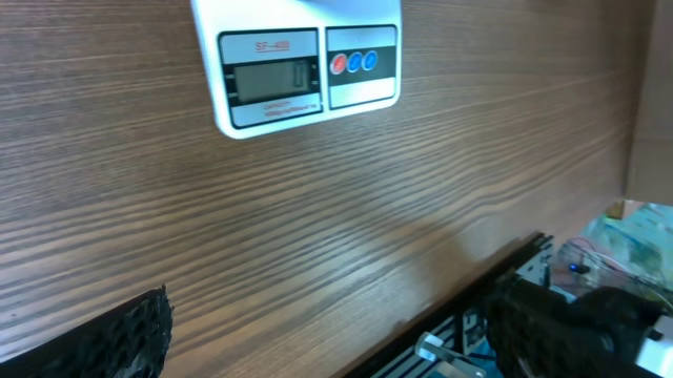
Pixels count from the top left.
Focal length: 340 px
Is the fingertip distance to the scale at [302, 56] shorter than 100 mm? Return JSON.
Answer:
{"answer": false}
